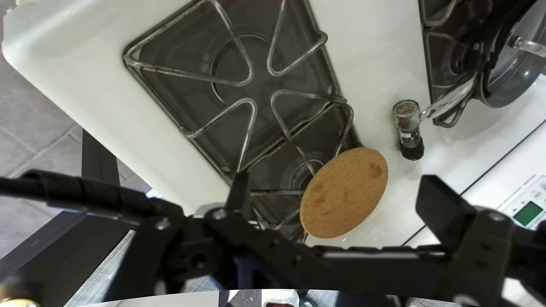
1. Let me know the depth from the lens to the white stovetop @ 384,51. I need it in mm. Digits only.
483
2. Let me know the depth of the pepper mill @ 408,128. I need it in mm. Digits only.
541
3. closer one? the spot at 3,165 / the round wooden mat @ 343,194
round wooden mat @ 343,194
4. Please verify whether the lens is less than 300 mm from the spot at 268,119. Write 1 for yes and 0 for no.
0
